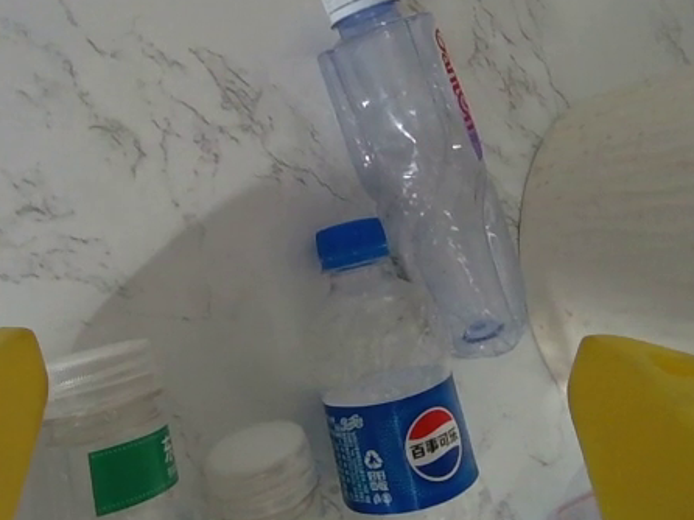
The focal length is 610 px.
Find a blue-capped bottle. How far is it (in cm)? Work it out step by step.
Pixel: (399, 432)
Endpoints: (324, 402), (452, 375)
Apparent span = sqrt((452 - 324)^2 + (402 - 375)^2) = 131 px
Real span: about 5.3 cm
Distance from the camera = focal length * real span / apparent span = 610 * 5.3 / 131 = 24.7 cm
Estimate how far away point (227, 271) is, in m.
0.259
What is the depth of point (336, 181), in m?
0.293
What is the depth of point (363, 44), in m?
0.258
